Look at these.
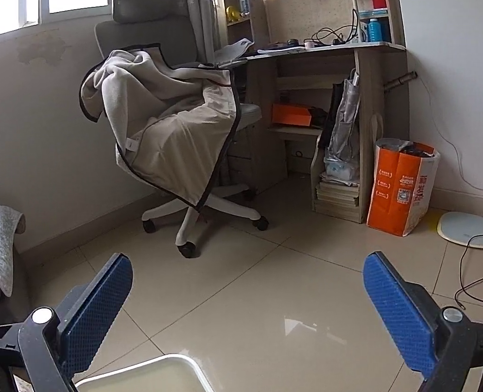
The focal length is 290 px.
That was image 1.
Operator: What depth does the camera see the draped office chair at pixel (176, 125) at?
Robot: Somewhere near 84.1 centimetres.
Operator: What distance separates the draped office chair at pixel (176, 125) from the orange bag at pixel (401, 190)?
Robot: 79.8 centimetres or so.
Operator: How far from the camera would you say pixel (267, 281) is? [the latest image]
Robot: I'd estimate 89.2 centimetres.
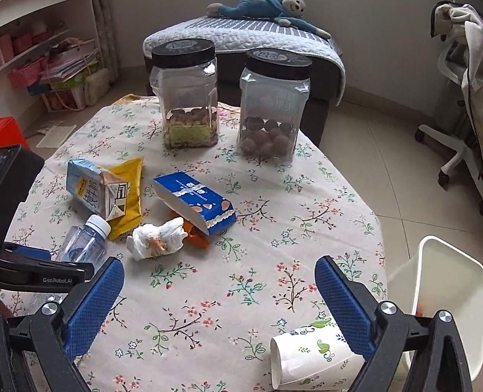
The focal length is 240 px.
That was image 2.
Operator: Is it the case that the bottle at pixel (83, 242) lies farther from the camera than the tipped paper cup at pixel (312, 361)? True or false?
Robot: True.
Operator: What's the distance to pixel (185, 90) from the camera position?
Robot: About 29.6 centimetres.
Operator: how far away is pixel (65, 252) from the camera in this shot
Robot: Depth: 19.3 centimetres.
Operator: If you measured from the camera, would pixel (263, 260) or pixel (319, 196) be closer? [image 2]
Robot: Pixel (263, 260).
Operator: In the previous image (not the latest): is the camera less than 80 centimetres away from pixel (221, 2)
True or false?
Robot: False.
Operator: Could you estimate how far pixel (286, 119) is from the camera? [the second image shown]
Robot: Its depth is about 30.9 centimetres.
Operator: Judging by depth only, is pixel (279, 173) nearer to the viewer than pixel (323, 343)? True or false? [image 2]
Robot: False.
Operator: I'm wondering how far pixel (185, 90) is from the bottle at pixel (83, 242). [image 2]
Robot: They're about 23.6 centimetres apart.
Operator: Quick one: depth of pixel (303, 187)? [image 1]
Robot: The depth is 149.5 centimetres.
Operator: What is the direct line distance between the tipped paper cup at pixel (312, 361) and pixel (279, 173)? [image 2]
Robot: Roughly 25.5 centimetres.
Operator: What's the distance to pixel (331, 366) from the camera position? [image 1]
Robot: 56.6 centimetres, roughly.
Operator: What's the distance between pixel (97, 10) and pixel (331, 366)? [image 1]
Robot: 163.5 centimetres or so.
